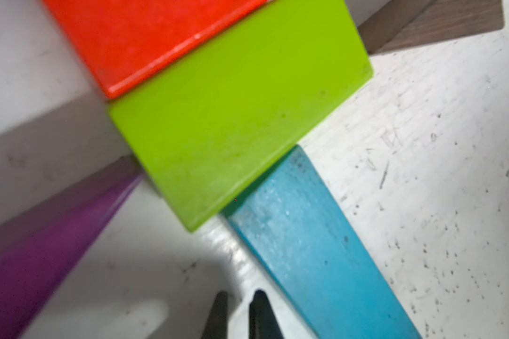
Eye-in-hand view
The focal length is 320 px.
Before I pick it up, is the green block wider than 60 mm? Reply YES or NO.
NO
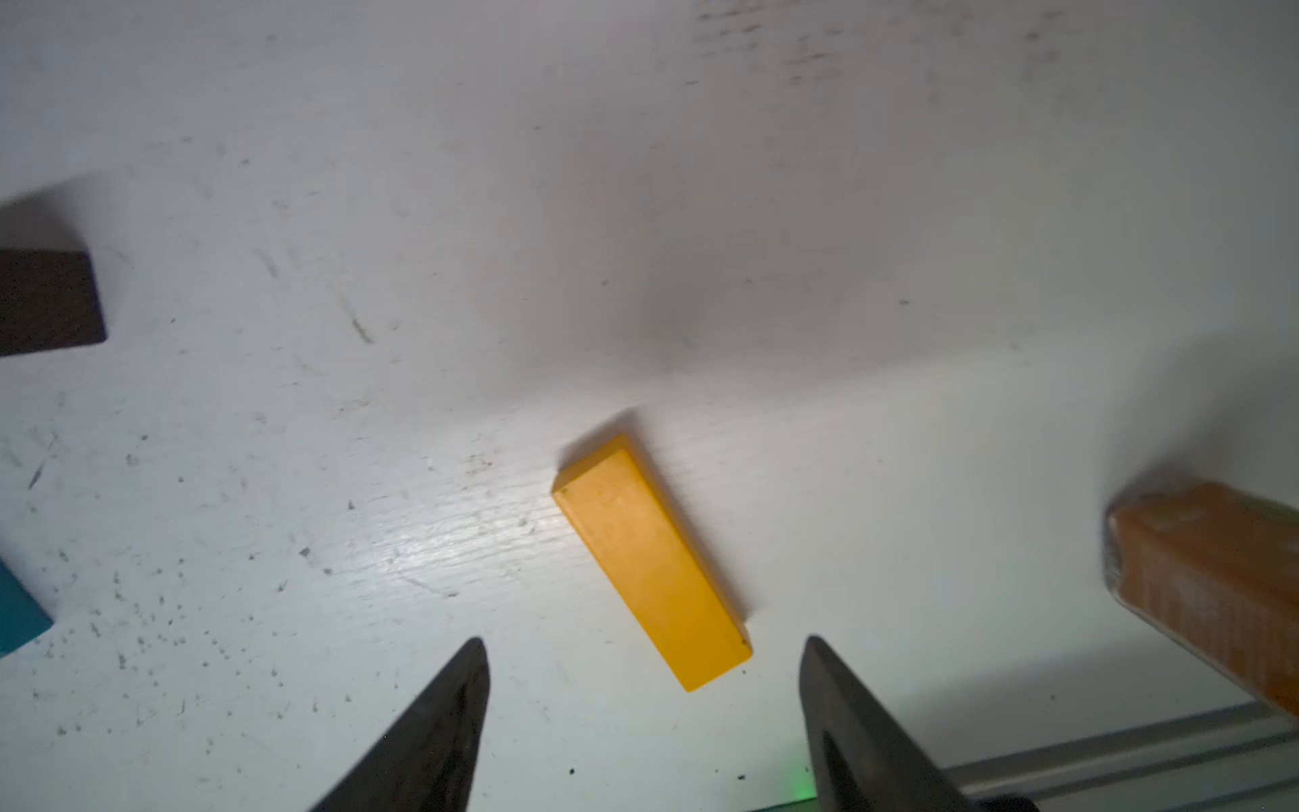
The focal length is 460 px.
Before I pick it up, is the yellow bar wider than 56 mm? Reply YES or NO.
NO
